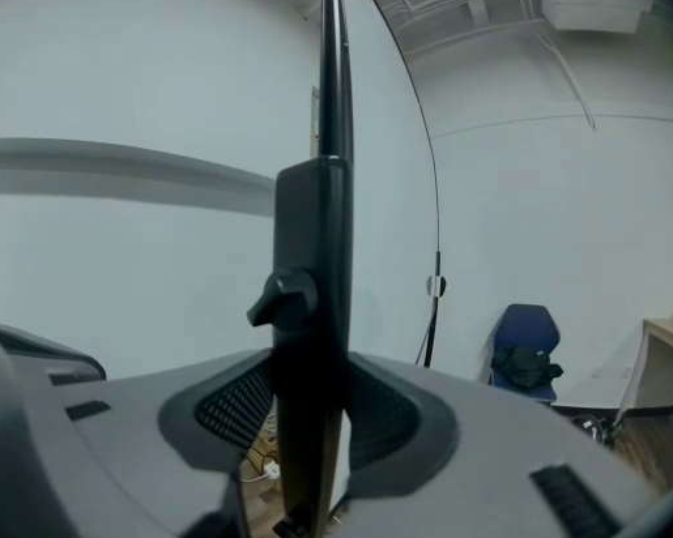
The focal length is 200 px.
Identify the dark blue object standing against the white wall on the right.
It is a chair with a dark blue back and seat.
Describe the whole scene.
A wide, distorted view shows a room with plain white walls and some cables hanging near the ceiling. Grey and black gripper parts fill the foreground, with a tall black post rising through the middle. On the right are a chair against the wall, part of a light wooden desk and some cables on a wood-look floor.
So how far away from us is point (388, 90) in this picture, in m? Format: JSON
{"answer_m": 1.52}
For this photo, is point (289, 99) or the spot at (395, 182) closer to the camera? Format: JSON
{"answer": "point (289, 99)"}
Is the gap between the camera and point (413, 320) smaller than 2 meters? Format: JSON
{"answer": true}
Which sits in front relative to the camera, point (214, 342) or point (410, 102)? Format: JSON
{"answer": "point (214, 342)"}
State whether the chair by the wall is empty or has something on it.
It has dark items on it.
